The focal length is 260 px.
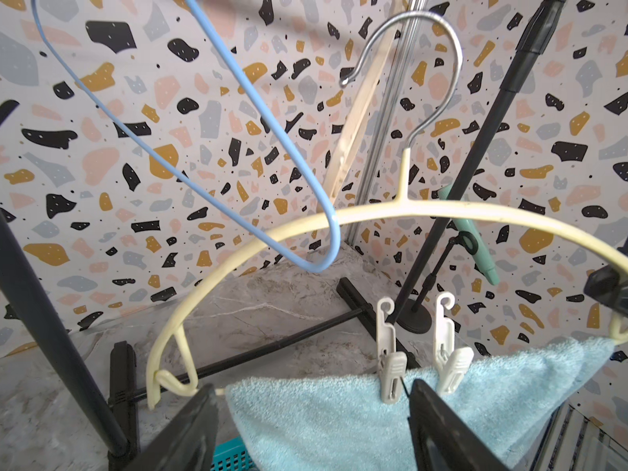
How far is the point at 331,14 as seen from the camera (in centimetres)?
59.1

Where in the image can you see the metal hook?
(458, 61)

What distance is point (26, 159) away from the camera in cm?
39.5

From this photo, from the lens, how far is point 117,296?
1.915 ft

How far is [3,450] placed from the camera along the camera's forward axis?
38.4 cm

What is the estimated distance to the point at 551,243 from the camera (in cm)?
61.1

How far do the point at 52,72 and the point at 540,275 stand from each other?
3.268 ft

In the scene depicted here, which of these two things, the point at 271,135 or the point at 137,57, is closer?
the point at 137,57

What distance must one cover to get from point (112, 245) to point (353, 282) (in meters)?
0.63

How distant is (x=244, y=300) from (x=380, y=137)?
2.048 ft

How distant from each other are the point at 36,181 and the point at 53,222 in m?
0.07

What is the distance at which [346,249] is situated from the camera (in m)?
0.98

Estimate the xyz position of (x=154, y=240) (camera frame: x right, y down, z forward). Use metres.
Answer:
(-0.352, 0.010, 0.578)

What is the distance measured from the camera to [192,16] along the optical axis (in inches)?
17.47

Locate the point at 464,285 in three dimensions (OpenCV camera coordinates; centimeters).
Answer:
(44.1, 13.7, 77.2)

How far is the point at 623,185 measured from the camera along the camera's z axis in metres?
0.52

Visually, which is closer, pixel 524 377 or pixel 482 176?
pixel 524 377

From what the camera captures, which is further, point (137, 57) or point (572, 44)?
point (572, 44)
